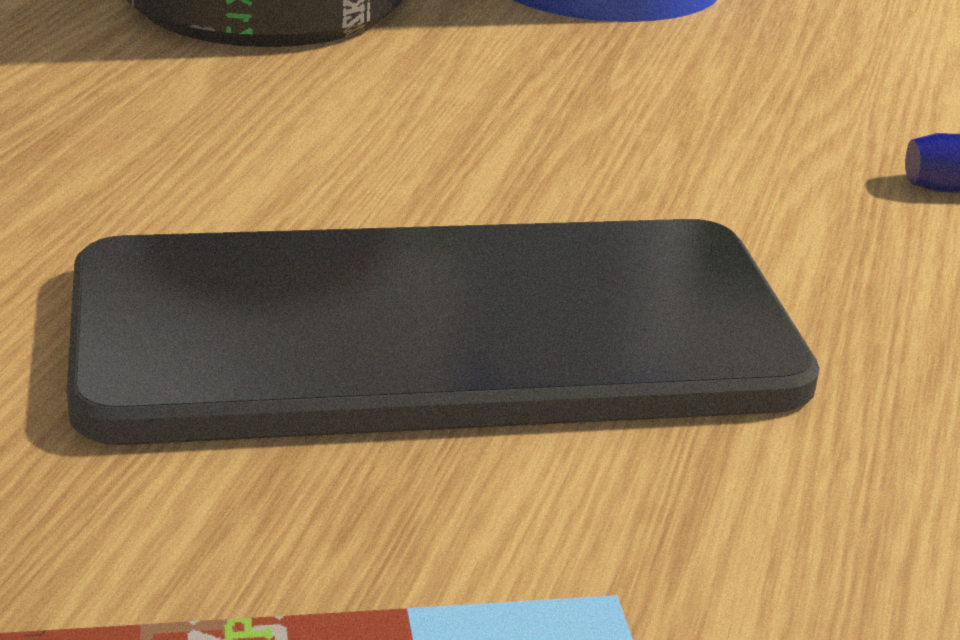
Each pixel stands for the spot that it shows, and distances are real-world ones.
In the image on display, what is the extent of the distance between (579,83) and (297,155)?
91mm

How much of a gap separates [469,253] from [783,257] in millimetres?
75

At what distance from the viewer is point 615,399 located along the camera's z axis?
33.0 centimetres

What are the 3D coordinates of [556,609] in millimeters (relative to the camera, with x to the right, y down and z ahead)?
(11, 43, 261)

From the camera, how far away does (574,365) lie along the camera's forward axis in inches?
13.21

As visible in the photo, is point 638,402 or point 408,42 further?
point 408,42

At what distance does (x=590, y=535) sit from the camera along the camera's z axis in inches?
11.93

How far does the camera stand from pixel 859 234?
16.08 inches

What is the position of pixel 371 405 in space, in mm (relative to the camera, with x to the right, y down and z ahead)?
(-20, 16, 322)

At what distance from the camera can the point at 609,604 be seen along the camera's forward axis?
0.860 feet

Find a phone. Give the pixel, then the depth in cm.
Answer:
(424,330), 34.4 cm

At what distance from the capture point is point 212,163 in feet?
1.39

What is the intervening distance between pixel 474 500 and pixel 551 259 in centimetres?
7.8

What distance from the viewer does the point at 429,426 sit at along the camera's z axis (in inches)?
12.84

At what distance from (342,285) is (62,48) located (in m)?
0.16

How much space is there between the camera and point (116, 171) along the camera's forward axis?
0.41 meters

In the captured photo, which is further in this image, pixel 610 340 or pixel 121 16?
pixel 121 16

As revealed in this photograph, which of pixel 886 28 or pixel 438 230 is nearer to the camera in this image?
pixel 438 230
